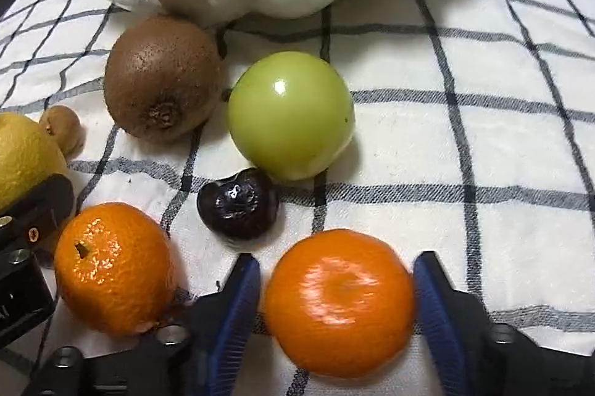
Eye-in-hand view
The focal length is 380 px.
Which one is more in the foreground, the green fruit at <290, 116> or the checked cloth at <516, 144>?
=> Between the green fruit at <290, 116> and the checked cloth at <516, 144>, the one that comes first in depth is the green fruit.
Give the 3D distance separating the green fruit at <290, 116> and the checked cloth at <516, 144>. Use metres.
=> As the crow flies, the green fruit at <290, 116> to the checked cloth at <516, 144> is 0.104 metres.
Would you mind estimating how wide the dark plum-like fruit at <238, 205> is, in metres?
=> A grasp on the dark plum-like fruit at <238, 205> requires a jaw opening of about 0.029 metres.
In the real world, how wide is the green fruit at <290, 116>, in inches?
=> The estimated width of the green fruit at <290, 116> is 1.8 inches.
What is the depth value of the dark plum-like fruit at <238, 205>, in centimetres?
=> The dark plum-like fruit at <238, 205> sits 12.9 centimetres from the camera.
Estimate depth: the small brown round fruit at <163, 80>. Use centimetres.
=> The distance from the camera to the small brown round fruit at <163, 80> is 13.8 centimetres.
